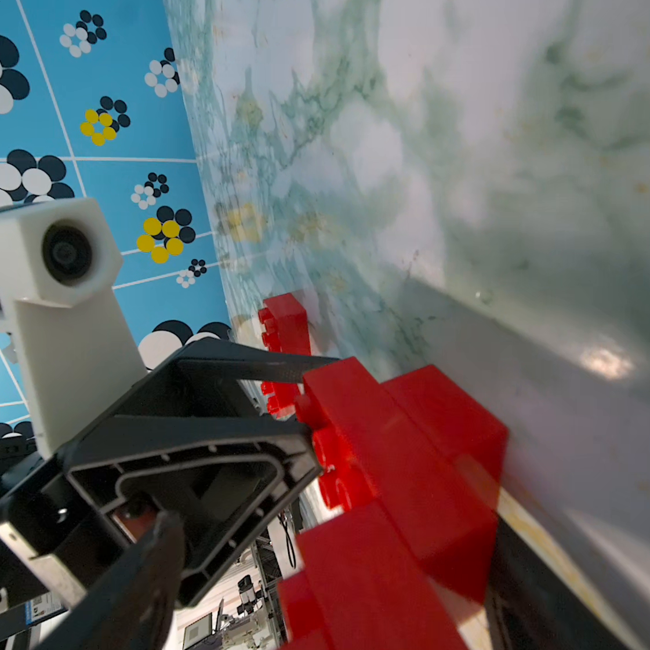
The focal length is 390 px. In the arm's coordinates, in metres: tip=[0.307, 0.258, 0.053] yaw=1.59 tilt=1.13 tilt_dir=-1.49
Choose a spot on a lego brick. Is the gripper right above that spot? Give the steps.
Lego brick: pixel (387, 621)
Where the gripper would land: (355, 517)
Offset right in the picture ≈ 0.029 m
Offset up in the picture ≈ 0.022 m (as if seen from straight overhead; perspective puts the point's pixel below the landing spot)
Picture right, in the arm's axes = (cos(yaw), sin(yaw)) = (cos(1.59), sin(1.59)) = (-0.019, 1.000)
Picture up, in the arm's axes = (-sin(yaw), cos(yaw)) = (-1.000, -0.019)
Move = offset right × picture right + offset up × picture up = 0.029 × (-0.019, 1.000) + 0.022 × (-1.000, -0.019) = (-0.023, 0.029) m
Goal = tip + move = (0.307, 0.258) + (-0.023, 0.029) = (0.284, 0.287) m
Length of the move = √((-0.023)² + 0.029²) = 0.037 m
Lined up (within 0.02 m)? 0.037 ≥ 0.02, so no
